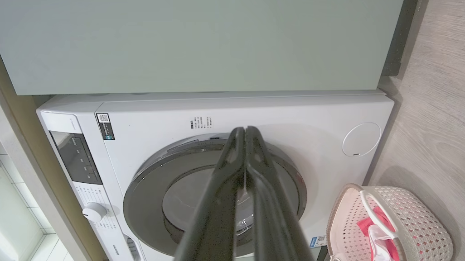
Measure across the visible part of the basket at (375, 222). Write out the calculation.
Physical span ≈ 28.4 cm
Opposite edges: (328, 222), (440, 222)
Span in the image = 440 - 328 = 112 px
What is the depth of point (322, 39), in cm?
47.6
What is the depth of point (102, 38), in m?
0.413
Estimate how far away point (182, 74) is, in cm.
46.8
